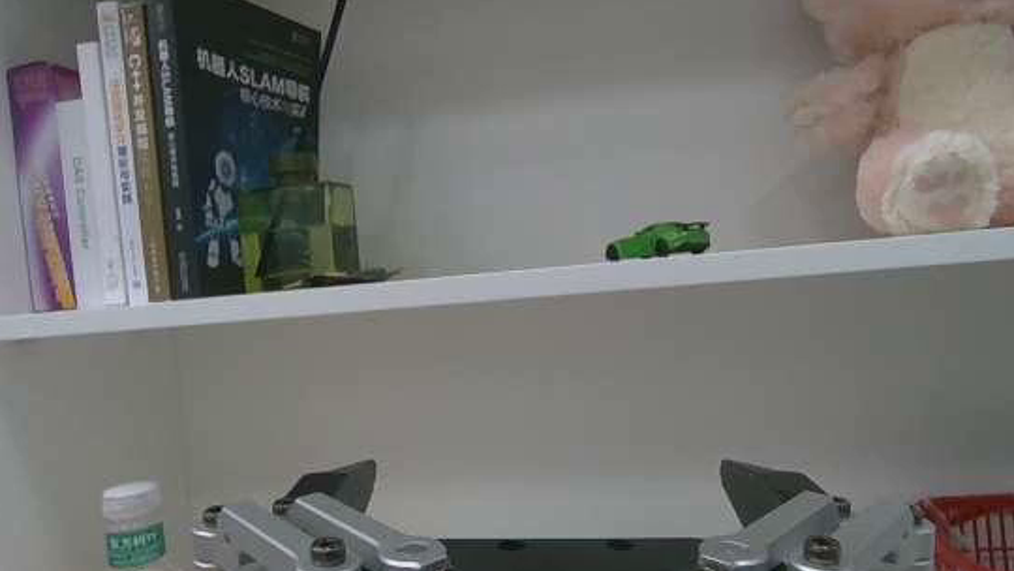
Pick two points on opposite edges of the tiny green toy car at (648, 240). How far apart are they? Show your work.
True span: about 7.4 cm
Opposite edges: (608, 244), (711, 235)
Apparent span = sqrt((711 - 608)^2 + (244 - 235)^2) = 103 px
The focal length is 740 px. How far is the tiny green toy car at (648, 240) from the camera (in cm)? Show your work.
Distance = focal length * true span / apparent span = 740 * 7.4 / 103 = 53.2 cm
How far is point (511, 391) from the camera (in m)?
0.721
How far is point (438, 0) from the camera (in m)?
0.714
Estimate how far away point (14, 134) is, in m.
0.605
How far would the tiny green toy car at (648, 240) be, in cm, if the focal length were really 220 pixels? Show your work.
Distance = focal length * true span / apparent span = 220 * 7.4 / 103 = 15.8 cm
